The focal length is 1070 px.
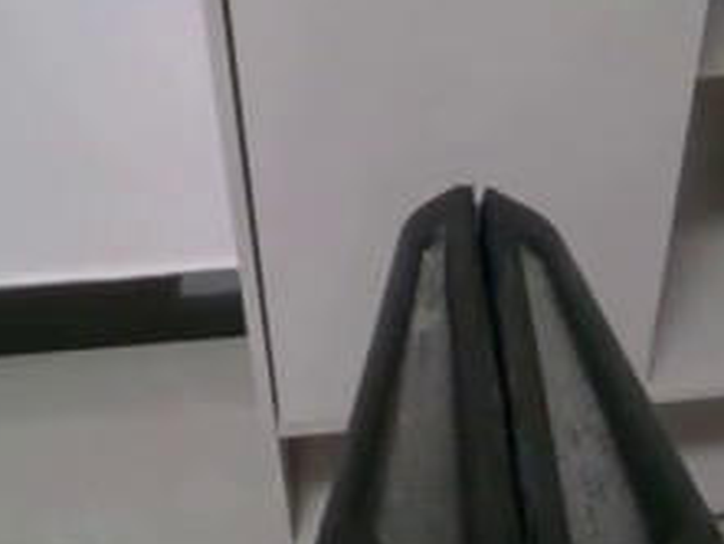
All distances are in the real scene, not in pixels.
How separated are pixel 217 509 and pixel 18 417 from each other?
16.1 cm

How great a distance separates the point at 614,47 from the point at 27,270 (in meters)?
0.45

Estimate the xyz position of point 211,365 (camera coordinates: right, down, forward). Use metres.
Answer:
(-0.107, 0.066, 0.756)

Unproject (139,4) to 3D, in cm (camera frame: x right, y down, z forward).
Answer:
(-13.5, -16.1, 64.5)

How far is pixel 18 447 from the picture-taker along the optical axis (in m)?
0.71

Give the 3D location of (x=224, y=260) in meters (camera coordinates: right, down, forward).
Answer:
(-0.097, -0.008, 0.751)

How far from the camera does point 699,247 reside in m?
0.67

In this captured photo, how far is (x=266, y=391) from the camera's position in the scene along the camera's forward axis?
0.55 m

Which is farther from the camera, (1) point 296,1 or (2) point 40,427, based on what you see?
(2) point 40,427

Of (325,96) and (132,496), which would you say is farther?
(132,496)

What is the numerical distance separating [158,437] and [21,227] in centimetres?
16.8

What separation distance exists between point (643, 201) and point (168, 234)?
353 millimetres

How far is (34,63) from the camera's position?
2.166 ft

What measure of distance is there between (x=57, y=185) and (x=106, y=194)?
32mm

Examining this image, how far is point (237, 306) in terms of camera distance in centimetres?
76.6

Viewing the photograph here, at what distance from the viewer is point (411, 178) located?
0.48m

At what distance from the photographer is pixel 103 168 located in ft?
2.31

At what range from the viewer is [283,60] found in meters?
0.44

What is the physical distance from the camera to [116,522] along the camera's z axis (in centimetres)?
67.1

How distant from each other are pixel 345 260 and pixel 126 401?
29.5 cm

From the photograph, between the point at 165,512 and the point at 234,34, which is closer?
the point at 234,34
